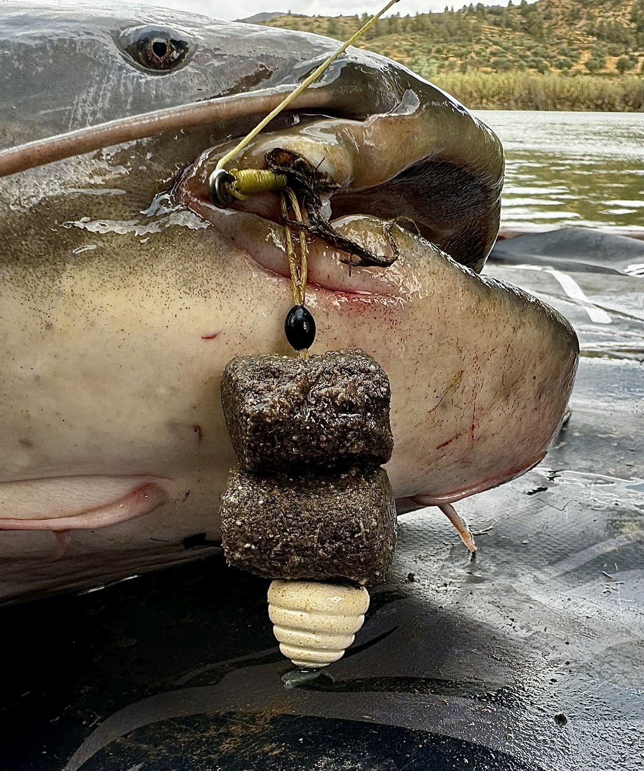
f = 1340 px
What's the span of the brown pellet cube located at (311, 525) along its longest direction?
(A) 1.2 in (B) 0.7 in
A
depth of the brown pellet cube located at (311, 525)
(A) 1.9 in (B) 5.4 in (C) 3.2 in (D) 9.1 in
D
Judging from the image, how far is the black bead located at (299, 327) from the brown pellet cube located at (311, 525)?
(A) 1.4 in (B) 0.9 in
A
